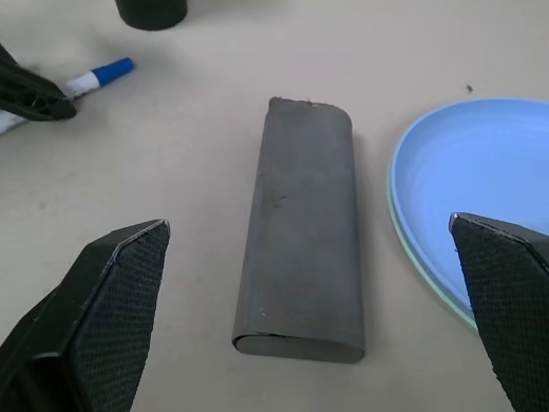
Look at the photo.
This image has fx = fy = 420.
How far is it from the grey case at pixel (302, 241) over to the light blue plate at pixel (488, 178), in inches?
roughly 5.2 inches
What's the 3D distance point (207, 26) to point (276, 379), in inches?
Somewhere around 12.3 inches.
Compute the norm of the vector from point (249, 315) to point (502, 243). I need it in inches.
They're about 5.2 inches apart.
